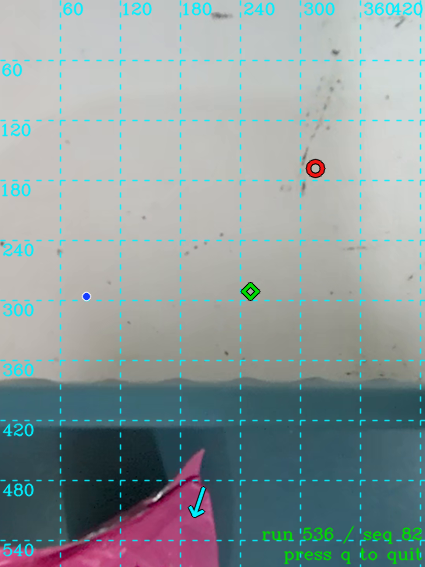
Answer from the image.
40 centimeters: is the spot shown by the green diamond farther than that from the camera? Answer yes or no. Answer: no
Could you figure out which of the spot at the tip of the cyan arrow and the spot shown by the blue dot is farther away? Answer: the spot shown by the blue dot
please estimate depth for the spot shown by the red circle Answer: approximately 16.8 centimeters
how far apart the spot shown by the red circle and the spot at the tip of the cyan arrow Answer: approximately 10.6 centimeters
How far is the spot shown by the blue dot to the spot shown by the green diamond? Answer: approximately 4.8 centimeters
